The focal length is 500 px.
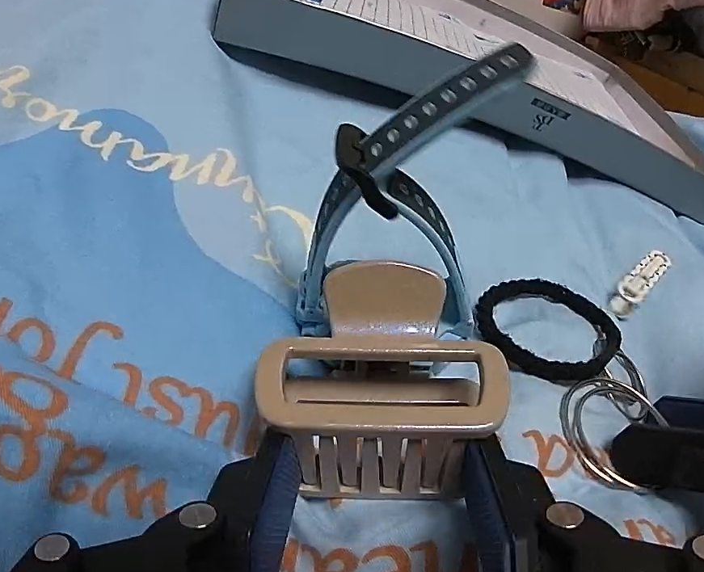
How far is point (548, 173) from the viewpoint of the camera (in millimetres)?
257

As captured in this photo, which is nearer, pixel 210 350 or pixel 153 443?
pixel 153 443

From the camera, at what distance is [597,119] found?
240 millimetres

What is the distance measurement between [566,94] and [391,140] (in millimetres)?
331

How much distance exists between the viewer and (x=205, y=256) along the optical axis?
5.53 inches

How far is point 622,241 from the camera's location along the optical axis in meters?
0.227

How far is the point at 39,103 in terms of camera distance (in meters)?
0.154

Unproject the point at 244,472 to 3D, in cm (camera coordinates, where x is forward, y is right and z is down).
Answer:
(8.9, -2.1, 3.5)

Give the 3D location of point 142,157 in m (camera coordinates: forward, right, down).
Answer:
(0.166, -0.076, -0.046)

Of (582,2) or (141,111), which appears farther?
(582,2)

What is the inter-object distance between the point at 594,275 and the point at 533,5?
107.8 centimetres

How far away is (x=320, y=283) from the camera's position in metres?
0.128

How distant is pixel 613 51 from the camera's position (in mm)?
920

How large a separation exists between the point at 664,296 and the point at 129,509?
218mm

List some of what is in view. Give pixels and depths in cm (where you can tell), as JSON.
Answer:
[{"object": "blue watch", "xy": [389, 187], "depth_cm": 12.1}, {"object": "black hair tie", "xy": [490, 320]}]

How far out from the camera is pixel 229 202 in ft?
0.537

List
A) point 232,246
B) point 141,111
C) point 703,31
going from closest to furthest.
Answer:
point 232,246 → point 141,111 → point 703,31

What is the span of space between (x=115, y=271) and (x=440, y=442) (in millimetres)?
93
